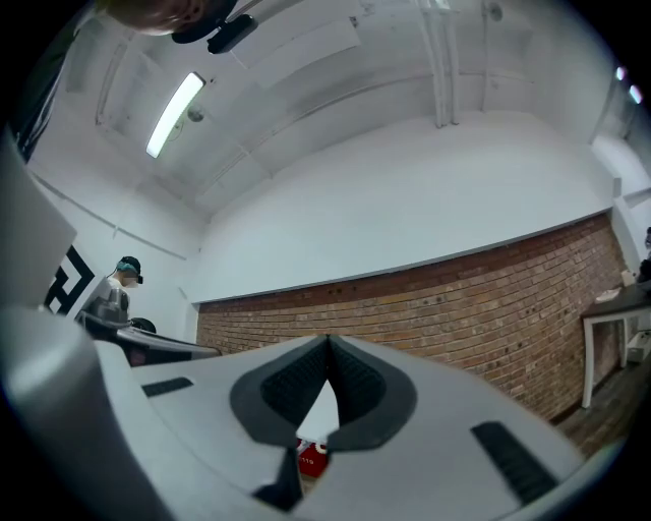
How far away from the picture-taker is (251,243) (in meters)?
1.632

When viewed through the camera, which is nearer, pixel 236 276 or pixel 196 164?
pixel 236 276

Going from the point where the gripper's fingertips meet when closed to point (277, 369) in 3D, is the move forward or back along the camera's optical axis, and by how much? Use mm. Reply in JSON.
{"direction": "back", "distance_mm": 50}

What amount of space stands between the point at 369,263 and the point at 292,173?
1607 mm

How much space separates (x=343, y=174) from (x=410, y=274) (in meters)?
1.108

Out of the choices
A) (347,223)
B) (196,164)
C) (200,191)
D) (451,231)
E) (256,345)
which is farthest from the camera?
(200,191)

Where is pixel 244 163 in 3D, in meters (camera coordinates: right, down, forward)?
(-1.214, -1.413, 1.878)

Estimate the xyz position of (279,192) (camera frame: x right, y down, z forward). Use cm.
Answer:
(-60.2, -83.3, 177.7)

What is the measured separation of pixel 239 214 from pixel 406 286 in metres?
2.325

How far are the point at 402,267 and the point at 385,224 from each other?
0.323 metres

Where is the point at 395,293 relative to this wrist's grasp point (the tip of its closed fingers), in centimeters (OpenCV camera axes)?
(45.2, 16.9, 85.7)

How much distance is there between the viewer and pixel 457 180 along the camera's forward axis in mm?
879

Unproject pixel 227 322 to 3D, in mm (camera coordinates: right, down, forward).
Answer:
(-1208, 746, 1594)

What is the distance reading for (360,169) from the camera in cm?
132.8

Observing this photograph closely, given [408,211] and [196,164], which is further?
[196,164]

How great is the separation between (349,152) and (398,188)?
0.840 metres

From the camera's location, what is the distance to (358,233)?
1.086 m

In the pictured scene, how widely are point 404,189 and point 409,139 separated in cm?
73.7

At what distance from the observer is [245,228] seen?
1826mm

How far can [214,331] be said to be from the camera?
1661mm

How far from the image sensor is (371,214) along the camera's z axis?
43.13 inches

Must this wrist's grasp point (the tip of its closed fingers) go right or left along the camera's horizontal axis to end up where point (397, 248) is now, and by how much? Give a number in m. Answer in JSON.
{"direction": "right", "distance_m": 0.444}

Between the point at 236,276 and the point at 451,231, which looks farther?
the point at 236,276

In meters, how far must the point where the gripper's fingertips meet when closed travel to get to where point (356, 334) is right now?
0.996

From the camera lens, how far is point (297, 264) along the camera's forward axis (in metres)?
1.225

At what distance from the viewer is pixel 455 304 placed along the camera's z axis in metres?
0.770

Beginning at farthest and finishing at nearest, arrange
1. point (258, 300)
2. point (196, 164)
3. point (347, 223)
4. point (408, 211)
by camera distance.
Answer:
point (196, 164) → point (258, 300) → point (347, 223) → point (408, 211)
